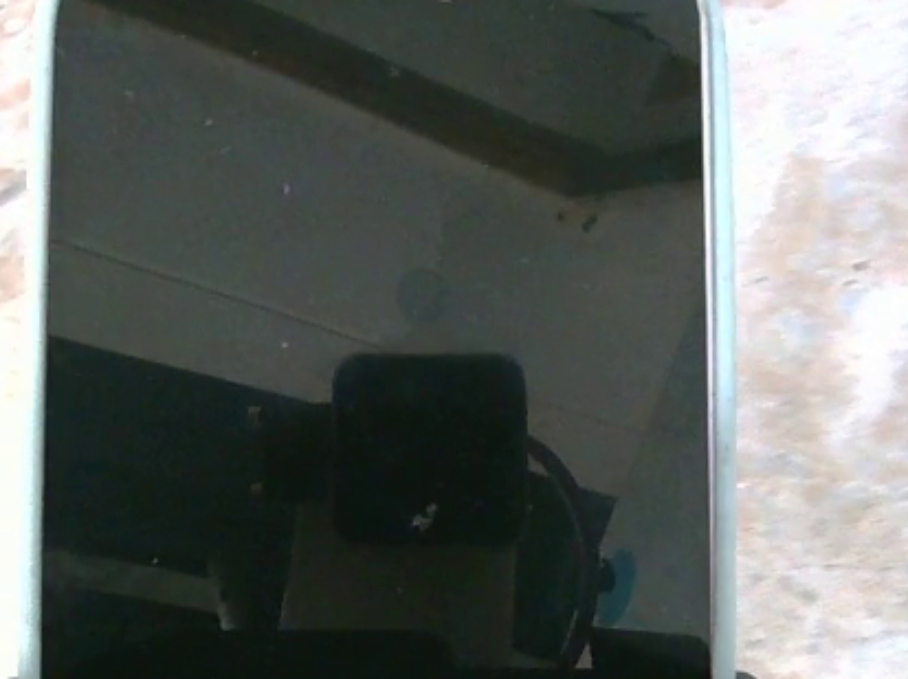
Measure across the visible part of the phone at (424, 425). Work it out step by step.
Physical span ≈ 7.2 cm
Endpoints: (42, 425), (733, 425)
Span in pixels = 733 - 42 = 691 px
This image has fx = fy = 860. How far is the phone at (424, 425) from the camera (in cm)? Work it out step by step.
Distance = focal length * physical span / span in pixels = 860 * 7.2 / 691 = 9.0 cm
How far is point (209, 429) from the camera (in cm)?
9.1
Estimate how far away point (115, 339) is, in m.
0.091
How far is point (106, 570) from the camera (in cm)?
9.0
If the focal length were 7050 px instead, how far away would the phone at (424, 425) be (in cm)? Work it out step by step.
Distance = focal length * physical span / span in pixels = 7050 * 7.2 / 691 = 73.5 cm
